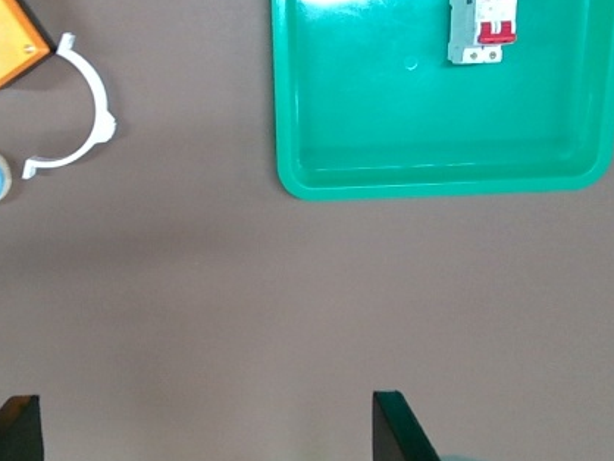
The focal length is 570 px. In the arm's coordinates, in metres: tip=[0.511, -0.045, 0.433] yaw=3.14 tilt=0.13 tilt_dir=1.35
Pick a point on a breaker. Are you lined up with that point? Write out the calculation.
Breaker: pixel (482, 18)
Spot straight below the gripper: (241, 154)
Gap right in the picture ≈ 0.212 m
Gap up in the picture ≈ 0.128 m
Picture right, in the arm's axes = (cos(yaw), sin(yaw)) = (cos(3.14), sin(3.14)) = (-1.000, 0.002)
Picture up, in the arm's axes = (-sin(yaw), cos(yaw)) = (-0.002, -1.000)
Move = gap right · picture right + gap up · picture up = 0.212 · (-1.000, 0.002) + 0.128 · (-0.002, -1.000) = (-0.212, -0.128) m
New position = tip + move = (0.511, -0.045) + (-0.212, -0.128) = (0.299, -0.173) m
Distance to move = √((-0.212)² + (-0.128)²) = 0.248 m
Lined up (within 0.02 m)? 0.248 ≥ 0.02, so no
